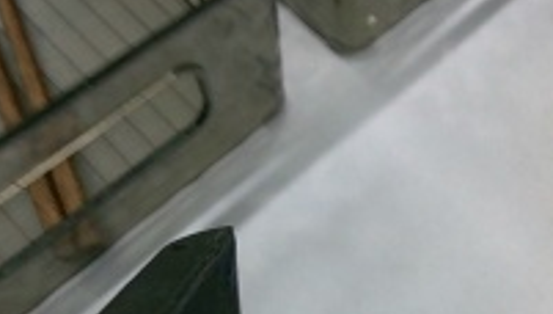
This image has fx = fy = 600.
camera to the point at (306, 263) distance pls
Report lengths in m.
Close to 0.205 m.
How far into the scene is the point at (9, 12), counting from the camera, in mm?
I'd estimate 254 mm.
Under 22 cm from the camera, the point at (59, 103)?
yes
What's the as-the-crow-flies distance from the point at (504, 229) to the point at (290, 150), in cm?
Around 8.4 cm, point to point.
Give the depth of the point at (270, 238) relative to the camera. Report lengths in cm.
It's roughly 21.0 cm from the lens.
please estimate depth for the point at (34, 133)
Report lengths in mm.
149 mm, roughly.
